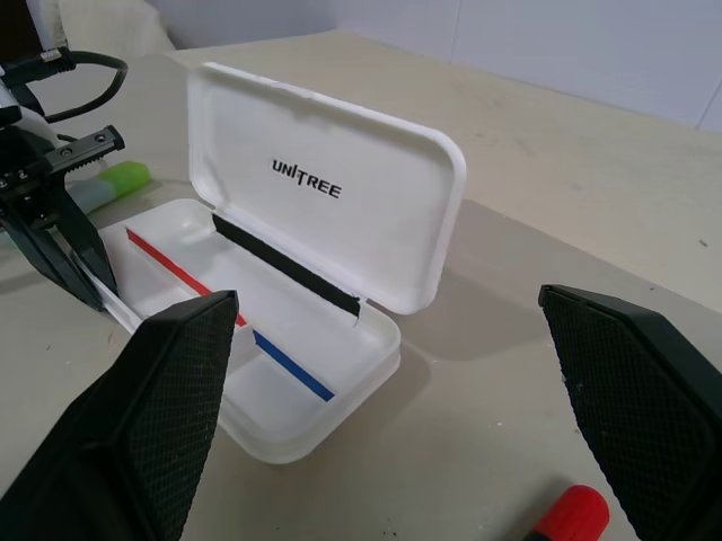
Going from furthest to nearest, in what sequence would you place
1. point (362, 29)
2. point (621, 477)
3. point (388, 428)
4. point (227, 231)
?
point (362, 29), point (227, 231), point (388, 428), point (621, 477)

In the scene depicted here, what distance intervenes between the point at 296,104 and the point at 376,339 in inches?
5.57

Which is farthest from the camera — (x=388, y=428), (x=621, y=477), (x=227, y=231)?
(x=227, y=231)

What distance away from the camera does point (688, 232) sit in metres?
0.36

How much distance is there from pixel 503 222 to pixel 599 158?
0.666ft

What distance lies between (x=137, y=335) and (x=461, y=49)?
76.7 cm

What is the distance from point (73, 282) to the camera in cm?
24.9

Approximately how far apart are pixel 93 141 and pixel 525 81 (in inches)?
24.40

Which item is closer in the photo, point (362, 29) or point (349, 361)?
point (349, 361)

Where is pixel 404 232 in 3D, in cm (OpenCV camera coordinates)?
(2.7, -2.0, 23.7)

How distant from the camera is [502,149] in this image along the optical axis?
48.2cm

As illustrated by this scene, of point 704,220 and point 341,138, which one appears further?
point 704,220

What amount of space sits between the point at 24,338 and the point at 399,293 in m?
0.20

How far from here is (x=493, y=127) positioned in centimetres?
53.0

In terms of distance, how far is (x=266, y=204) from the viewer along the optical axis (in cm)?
29.6

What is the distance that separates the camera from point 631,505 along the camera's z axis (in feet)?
0.23

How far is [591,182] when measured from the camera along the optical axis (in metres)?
0.43

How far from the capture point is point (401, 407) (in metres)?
0.21

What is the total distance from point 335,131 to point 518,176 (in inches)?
10.00

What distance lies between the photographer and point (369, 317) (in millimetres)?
251

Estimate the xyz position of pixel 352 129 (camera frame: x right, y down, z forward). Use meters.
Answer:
(-0.001, -0.075, 0.236)

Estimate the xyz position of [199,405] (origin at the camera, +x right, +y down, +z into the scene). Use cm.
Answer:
(-2.7, 2.4, 7.8)

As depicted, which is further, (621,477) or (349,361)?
(349,361)
